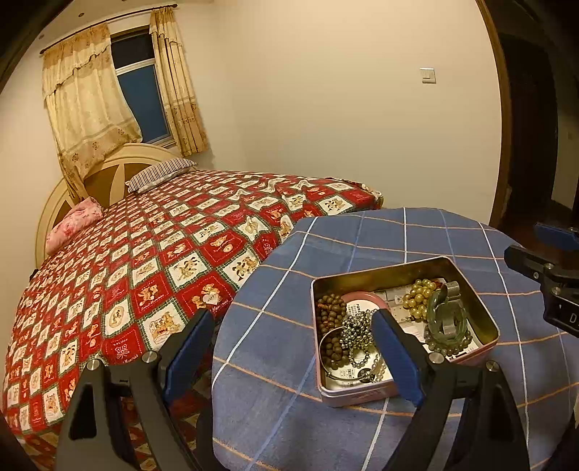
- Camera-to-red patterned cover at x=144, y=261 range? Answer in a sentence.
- Along the camera's viewing axis, the red patterned cover at x=144, y=261 is 19.1 inches out.
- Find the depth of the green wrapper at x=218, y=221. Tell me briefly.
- I can't spot any green wrapper.
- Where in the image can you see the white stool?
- I can't see the white stool here.
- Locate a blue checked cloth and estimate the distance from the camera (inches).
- x=297, y=416, 6.8 inches
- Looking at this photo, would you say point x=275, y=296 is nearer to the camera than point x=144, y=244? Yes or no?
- yes
